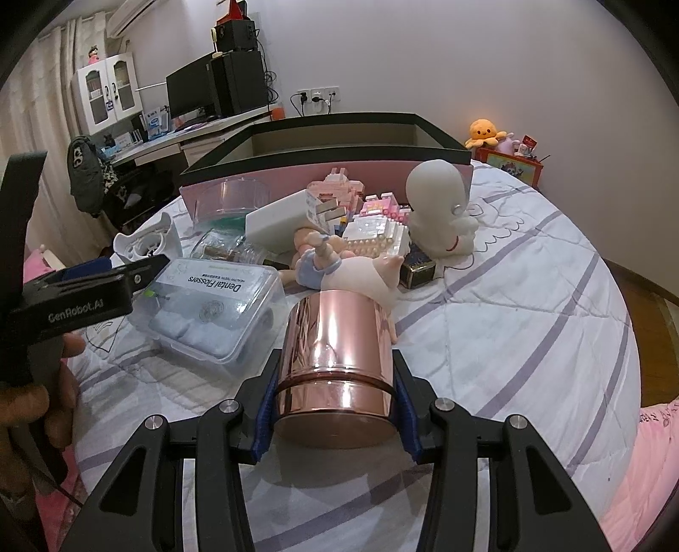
The width of the rose-gold canister at (x=335, y=376) is 40 mm.
The z-distance from the camera to the rose-gold canister at (x=335, y=376) is 80 mm.
